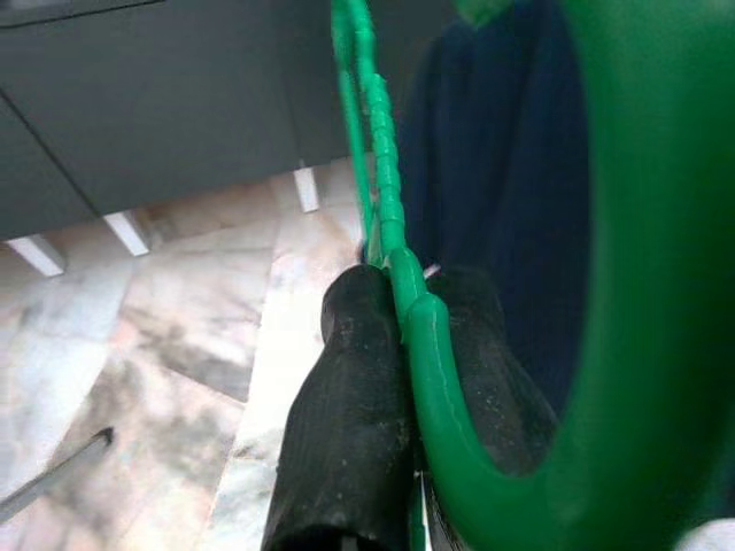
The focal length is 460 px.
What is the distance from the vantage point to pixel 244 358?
0.875 m

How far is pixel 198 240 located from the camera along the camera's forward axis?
104.1 cm

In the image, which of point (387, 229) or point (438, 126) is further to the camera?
point (438, 126)

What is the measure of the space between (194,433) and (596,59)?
86.4 centimetres

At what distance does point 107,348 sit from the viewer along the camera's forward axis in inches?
35.57

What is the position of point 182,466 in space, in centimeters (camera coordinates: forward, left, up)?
(76.7, 30.9, -31.3)

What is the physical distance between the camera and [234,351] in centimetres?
88.5

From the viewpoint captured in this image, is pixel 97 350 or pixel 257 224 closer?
pixel 97 350

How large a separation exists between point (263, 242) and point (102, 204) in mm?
327

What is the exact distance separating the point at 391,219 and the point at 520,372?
0.054m

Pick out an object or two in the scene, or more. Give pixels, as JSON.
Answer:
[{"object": "green hanger", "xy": [395, 231]}]

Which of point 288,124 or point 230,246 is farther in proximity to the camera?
point 230,246

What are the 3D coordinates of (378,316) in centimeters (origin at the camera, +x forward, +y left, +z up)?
(7.3, -0.2, -0.6)

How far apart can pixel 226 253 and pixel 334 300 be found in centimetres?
98.5

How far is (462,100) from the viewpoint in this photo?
0.749 feet

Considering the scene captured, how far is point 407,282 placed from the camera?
3.09 inches

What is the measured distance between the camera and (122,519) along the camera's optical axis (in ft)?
2.382

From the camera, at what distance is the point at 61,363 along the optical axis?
2.925 feet
